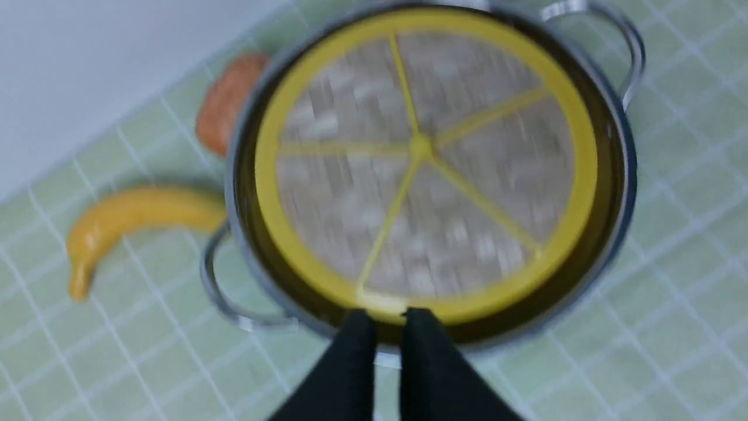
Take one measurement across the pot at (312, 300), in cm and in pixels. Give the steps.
Physical size ~ 25.6 cm
Edge pixels: (226, 178), (636, 178)
Size in the image = 636 - 226 = 410 px
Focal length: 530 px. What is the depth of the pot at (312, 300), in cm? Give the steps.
Distance from the camera = focal length * physical size / size in the image = 530 * 25.6 / 410 = 33.1 cm
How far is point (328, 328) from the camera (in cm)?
32.6
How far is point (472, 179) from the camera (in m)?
0.313
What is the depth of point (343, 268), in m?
0.327
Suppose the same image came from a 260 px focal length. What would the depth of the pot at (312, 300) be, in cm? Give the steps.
Distance from the camera = focal length * physical size / size in the image = 260 * 25.6 / 410 = 16.2 cm
